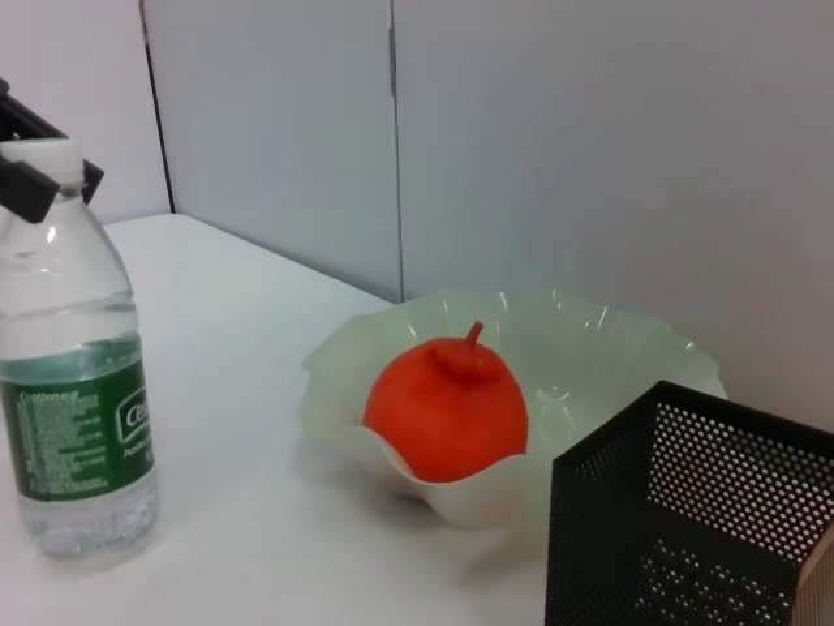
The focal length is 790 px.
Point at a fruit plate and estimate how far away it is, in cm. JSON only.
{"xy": [583, 357], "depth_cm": 48.4}
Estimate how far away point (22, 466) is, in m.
0.339
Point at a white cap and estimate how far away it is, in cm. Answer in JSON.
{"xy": [56, 157], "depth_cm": 31.1}
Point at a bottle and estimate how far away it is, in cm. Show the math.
Position in the image: (71, 346)
Opposite edges: (44, 140), (91, 551)
Size in the image = √((91 - 44)² + (551 - 140)²) = 414 px
Actual size ≈ 18.0 cm
Distance from the camera = focal length · actual size / size in the image = 790 · 18.0 / 414 = 34.3 cm
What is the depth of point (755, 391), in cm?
44.7
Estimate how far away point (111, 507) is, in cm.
35.6
